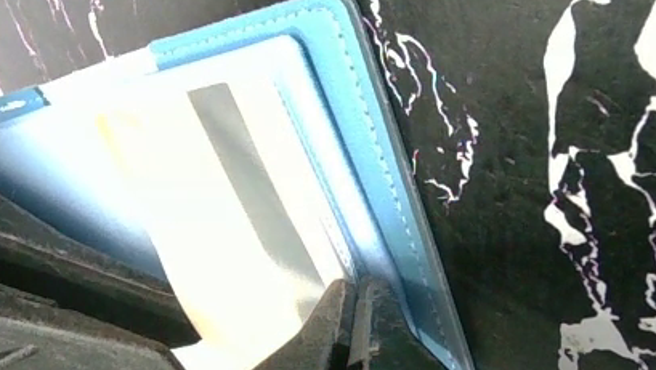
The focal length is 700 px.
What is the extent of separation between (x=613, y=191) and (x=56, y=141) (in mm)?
146

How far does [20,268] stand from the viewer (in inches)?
7.21

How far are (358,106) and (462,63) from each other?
0.080ft

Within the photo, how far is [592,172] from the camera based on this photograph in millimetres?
98

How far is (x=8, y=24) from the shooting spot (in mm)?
300

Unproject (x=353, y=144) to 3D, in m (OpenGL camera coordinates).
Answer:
(0.005, 0.007, -0.132)

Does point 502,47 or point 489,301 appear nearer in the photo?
point 502,47

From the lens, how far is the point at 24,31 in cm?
28.6

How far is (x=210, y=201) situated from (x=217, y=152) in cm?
1.6

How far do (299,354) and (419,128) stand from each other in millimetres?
47

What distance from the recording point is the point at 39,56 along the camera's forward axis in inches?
11.25

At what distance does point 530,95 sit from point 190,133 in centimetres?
8.4

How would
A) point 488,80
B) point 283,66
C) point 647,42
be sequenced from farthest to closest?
1. point 283,66
2. point 488,80
3. point 647,42

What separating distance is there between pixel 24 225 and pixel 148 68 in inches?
2.30

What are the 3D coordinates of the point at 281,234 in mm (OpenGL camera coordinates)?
(-10, -11, -155)

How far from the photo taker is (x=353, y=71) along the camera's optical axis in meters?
0.125

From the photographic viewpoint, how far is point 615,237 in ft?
0.327

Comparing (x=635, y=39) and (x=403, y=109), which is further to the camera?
(x=403, y=109)

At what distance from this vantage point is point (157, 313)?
183 millimetres

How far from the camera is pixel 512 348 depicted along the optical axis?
0.131 meters

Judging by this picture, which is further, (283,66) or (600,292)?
(283,66)

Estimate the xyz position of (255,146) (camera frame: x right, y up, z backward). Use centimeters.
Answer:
(-1.4, 0.8, -14.5)

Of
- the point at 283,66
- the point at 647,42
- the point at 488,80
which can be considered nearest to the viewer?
the point at 647,42
